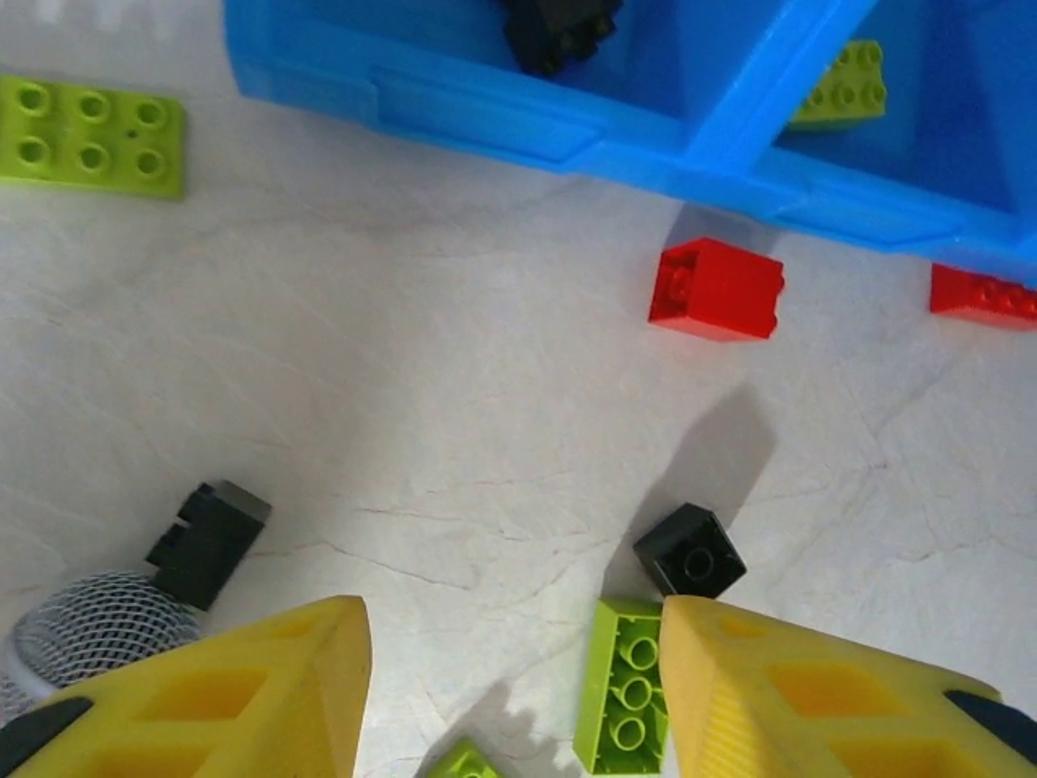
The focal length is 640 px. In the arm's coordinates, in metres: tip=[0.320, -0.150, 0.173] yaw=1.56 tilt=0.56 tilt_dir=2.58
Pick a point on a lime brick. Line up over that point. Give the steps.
Lime brick: at (848, 98)
Going straight down, the gripper lands at: (383, 491)
Gap right in the picture ≈ 0.190 m
Gap up in the picture ≈ 0.160 m
Picture right, in the arm's axes = (cos(yaw), sin(yaw)) = (cos(1.56), sin(1.56)) = (0.011, 1.000)
Picture up, in the arm's axes = (-sin(yaw), cos(yaw)) = (-1.000, 0.011)
Move = gap right * picture right + gap up * picture up = 0.190 * (0.011, 1.000) + 0.160 * (-1.000, 0.011) = (-0.158, 0.192) m
New position = tip + move = (0.320, -0.150) + (-0.158, 0.192) = (0.162, 0.042) m
Distance to move = sqrt((-0.158)^2 + 0.192^2) = 0.249 m
Lined up before moving (within 0.02 m)? 0.249 >= 0.02, so no
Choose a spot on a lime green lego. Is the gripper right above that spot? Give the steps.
Lime green lego: at (67, 136)
Going straight down, the gripper lands at: (383, 491)
Gap right in the picture ≈ -0.099 m
Gap up in the picture ≈ 0.118 m
Picture right, in the arm's axes = (cos(yaw), sin(yaw)) = (cos(1.56), sin(1.56)) = (0.011, 1.000)
Picture up, in the arm's axes = (-sin(yaw), cos(yaw)) = (-1.000, 0.011)
Move = gap right * picture right + gap up * picture up = -0.099 * (0.011, 1.000) + 0.118 * (-1.000, 0.011) = (-0.119, -0.098) m
New position = tip + move = (0.320, -0.150) + (-0.119, -0.098) = (0.201, -0.248) m
Distance to move = sqrt((-0.119)^2 + (-0.098)^2) = 0.154 m
Lined up (within 0.02 m)? 0.154 >= 0.02, so no
